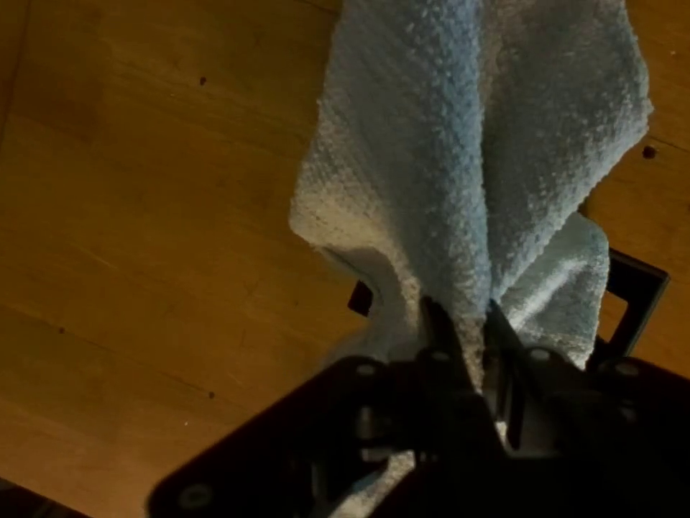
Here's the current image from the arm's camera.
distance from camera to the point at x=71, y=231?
Approximately 42.5 cm.
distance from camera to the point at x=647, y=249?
Approximately 36.4 cm.
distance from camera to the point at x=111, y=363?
Approximately 43.8 cm.
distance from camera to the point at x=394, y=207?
Approximately 15.9 cm.
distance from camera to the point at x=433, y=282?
Approximately 15.5 cm.
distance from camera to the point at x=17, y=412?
Approximately 45.8 cm.
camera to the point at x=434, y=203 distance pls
Approximately 15.0 cm.
